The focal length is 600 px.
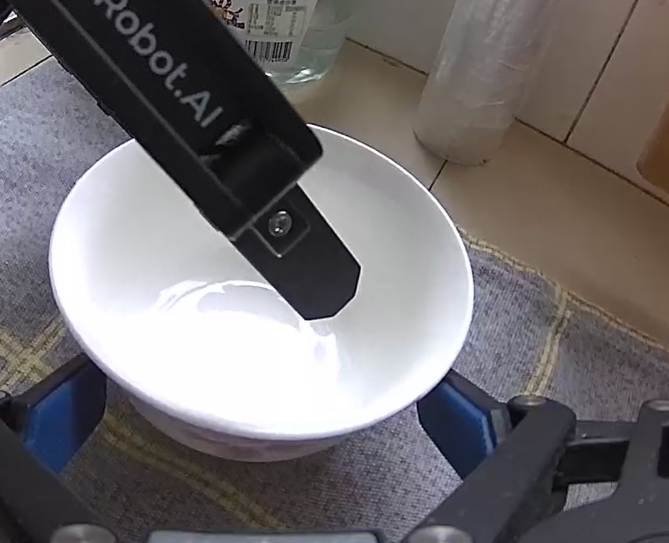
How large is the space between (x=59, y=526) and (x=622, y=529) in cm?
6.1

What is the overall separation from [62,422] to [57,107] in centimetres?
19.9

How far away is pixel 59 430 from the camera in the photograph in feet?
0.343

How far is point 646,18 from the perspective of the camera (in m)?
0.269

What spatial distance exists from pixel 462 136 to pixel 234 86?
0.755 ft

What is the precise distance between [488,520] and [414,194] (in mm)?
111

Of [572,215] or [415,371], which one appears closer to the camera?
[415,371]

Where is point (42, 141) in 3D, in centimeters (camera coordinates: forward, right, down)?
(23.7, -12.6, -5.6)

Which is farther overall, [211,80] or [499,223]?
[499,223]

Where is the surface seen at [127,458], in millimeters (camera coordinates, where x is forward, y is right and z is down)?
(167, -60, 57)

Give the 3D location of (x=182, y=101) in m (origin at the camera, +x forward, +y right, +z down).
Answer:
(0.075, -0.020, -0.022)

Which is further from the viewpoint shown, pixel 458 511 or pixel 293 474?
pixel 293 474

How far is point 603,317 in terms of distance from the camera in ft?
0.827

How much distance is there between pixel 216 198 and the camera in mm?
82

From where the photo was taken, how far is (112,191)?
15.0cm

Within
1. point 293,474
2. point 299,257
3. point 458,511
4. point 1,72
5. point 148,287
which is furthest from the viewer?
point 1,72

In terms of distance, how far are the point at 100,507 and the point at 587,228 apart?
0.255 meters

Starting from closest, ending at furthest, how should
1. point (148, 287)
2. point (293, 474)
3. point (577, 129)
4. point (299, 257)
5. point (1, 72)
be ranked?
point (299, 257), point (148, 287), point (293, 474), point (1, 72), point (577, 129)

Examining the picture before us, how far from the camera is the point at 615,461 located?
0.092 m

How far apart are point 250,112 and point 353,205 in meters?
0.094

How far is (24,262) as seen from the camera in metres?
0.198

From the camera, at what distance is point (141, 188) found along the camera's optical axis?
0.158 metres

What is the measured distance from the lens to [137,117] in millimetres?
74
